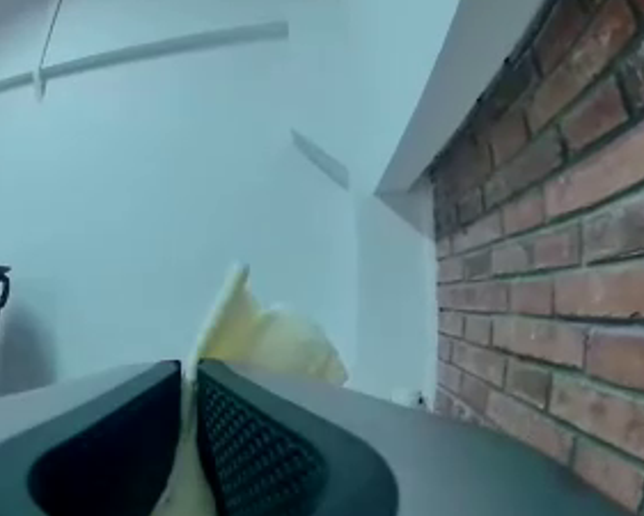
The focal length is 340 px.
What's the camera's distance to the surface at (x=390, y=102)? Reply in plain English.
Depth: 64.5 centimetres.
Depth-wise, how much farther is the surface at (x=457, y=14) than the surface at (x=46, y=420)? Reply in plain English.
Approximately 26.4 centimetres.
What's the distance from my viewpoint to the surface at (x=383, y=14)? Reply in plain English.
58.0 centimetres from the camera.
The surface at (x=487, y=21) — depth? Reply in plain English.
33.3 centimetres.
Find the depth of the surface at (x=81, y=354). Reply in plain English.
It's roughly 103.4 centimetres from the lens.
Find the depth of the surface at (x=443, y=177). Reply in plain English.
The camera is 86.0 centimetres from the surface at (x=443, y=177).
